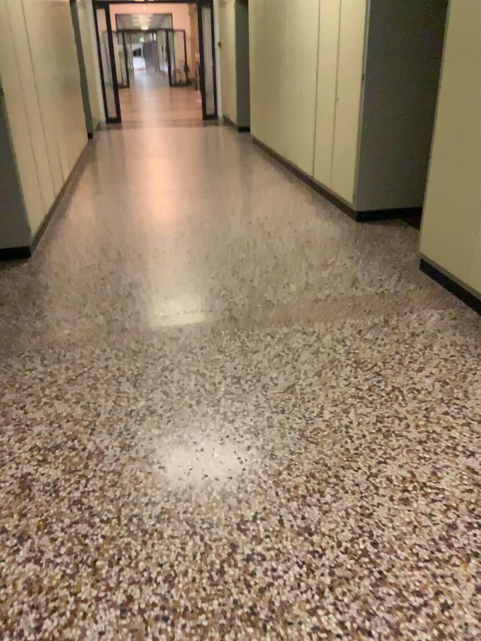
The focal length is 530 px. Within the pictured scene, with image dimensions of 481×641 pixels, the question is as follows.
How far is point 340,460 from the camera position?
1.97 m

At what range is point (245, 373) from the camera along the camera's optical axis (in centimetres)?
254

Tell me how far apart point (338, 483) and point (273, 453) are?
275 millimetres

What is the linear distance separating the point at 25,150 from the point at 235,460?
3.16 metres

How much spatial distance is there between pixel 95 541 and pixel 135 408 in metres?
0.70

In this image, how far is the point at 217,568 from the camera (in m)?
1.57

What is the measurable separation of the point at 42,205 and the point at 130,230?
84 cm

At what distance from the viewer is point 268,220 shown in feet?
15.4

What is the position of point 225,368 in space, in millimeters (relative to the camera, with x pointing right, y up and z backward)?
(-67, -264, -2580)

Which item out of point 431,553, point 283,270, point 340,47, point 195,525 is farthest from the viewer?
point 340,47

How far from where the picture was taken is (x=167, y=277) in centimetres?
362

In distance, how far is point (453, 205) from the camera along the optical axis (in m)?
3.07

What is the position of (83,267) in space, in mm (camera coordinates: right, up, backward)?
(-1125, 327, -3836)

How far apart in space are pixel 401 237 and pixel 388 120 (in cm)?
96

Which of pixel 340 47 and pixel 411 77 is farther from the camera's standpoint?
pixel 340 47

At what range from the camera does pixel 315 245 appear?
414cm

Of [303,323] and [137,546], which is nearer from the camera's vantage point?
[137,546]

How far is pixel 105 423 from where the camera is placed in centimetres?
220

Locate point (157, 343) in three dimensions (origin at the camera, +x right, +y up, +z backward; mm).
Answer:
(-429, -155, -2807)

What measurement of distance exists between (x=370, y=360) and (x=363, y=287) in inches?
35.1

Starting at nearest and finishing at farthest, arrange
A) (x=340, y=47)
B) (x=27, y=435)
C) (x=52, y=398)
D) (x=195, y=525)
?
(x=195, y=525)
(x=27, y=435)
(x=52, y=398)
(x=340, y=47)

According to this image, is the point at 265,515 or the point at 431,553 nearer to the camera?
the point at 431,553

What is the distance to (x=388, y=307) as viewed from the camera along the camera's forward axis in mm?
3113
